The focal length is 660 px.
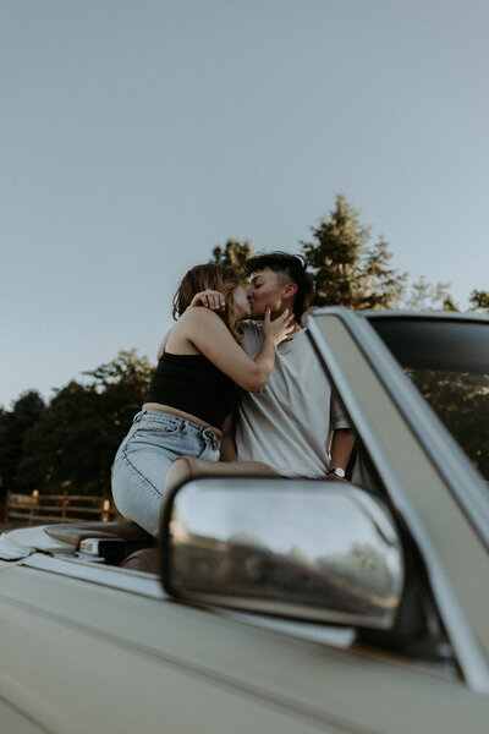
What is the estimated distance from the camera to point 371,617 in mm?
748

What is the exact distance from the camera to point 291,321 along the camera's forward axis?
289 cm

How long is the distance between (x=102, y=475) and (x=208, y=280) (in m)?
29.5

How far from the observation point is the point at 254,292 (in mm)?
2926

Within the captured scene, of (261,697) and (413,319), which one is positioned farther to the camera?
(413,319)

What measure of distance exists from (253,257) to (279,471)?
107 centimetres

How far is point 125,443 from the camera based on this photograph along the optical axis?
227 centimetres

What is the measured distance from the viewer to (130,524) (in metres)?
2.17

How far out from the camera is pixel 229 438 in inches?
106

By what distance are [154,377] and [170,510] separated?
1650mm

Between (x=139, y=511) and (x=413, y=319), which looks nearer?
(x=413, y=319)

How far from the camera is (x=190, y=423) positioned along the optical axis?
233cm

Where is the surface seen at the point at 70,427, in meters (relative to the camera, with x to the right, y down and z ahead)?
(-8.24, 2.86, 31.44)

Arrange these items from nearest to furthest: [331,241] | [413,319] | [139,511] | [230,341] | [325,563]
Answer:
[325,563]
[413,319]
[139,511]
[230,341]
[331,241]

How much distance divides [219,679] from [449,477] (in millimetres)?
424

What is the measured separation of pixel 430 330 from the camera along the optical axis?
1507 millimetres

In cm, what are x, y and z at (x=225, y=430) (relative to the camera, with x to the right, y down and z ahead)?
(-8, 26, 271)

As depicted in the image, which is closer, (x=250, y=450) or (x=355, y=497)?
(x=355, y=497)

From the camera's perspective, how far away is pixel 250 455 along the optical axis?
102 inches

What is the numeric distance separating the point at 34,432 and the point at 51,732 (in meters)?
35.1

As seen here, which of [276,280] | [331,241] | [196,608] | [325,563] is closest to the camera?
[325,563]

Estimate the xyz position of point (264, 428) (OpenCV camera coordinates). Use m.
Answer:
(0.08, 0.24, 2.61)

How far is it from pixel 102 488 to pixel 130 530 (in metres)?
30.2
